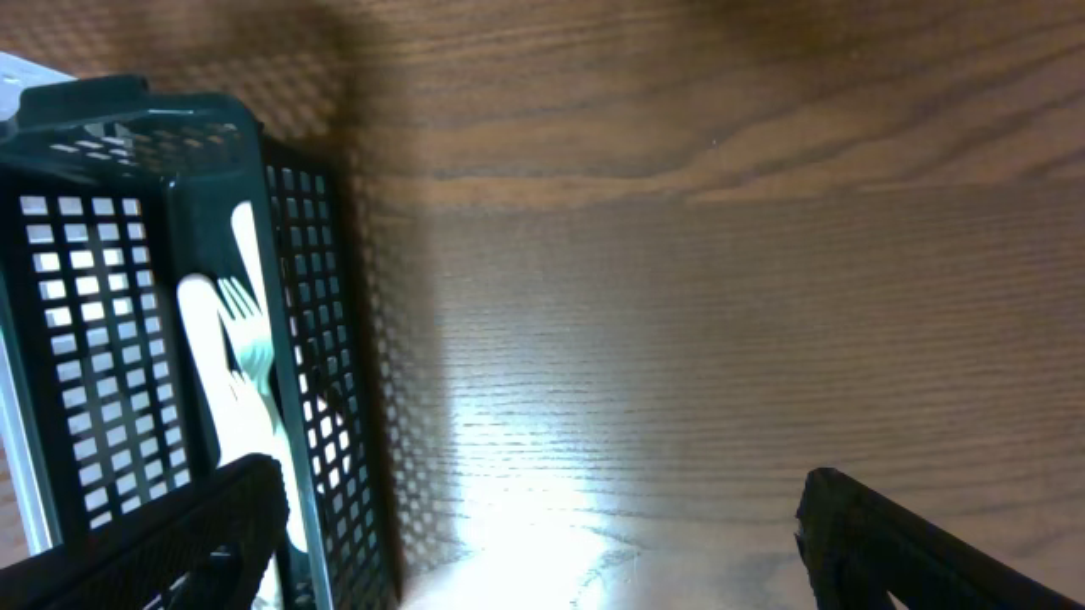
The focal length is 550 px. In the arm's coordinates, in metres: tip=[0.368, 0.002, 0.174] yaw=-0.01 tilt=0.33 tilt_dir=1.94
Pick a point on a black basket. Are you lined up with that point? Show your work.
Black basket: at (133, 166)
Spot straight below the gripper: (586, 328)
Offset right in the picture ~ -0.217 m
Offset up in the picture ~ 0.080 m
Picture right, in the arm's axes = (cos(yaw), sin(yaw)) = (cos(-0.01), sin(-0.01)) = (1.000, -0.010)
Picture up, in the arm's axes = (-sin(yaw), cos(yaw)) = (0.010, 1.000)
Move = offset right * picture right + offset up * picture up = -0.217 * (1.000, -0.010) + 0.080 * (0.010, 1.000) = (-0.216, 0.082) m
Goal = tip + move = (0.368, 0.002) + (-0.216, 0.082) = (0.152, 0.084) m
Distance to move = sqrt((-0.216)**2 + 0.082**2) = 0.231 m
Lined up (within 0.02 m)? 0.231 >= 0.02, so no
